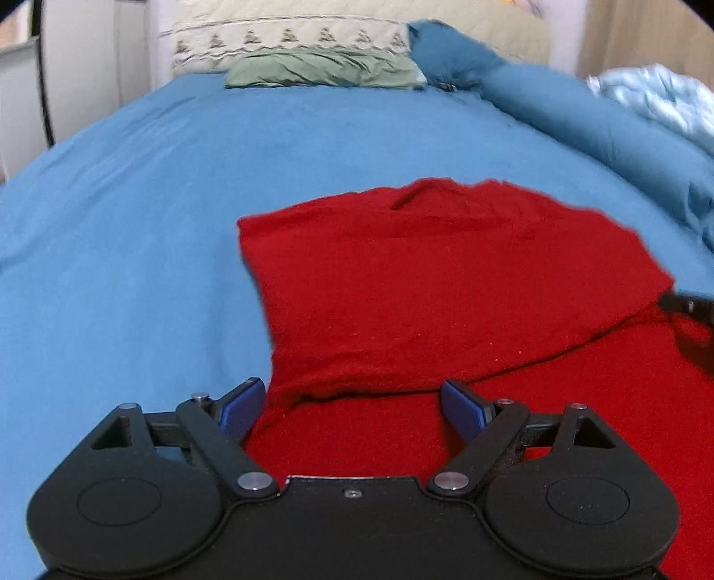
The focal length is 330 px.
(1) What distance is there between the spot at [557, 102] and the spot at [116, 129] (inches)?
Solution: 39.2 in
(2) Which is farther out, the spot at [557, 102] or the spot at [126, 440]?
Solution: the spot at [557, 102]
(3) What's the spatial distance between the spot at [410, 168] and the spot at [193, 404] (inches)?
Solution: 13.1 in
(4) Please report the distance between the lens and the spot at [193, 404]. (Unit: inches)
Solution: 3.6 in
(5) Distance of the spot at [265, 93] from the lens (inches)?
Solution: 27.8 in
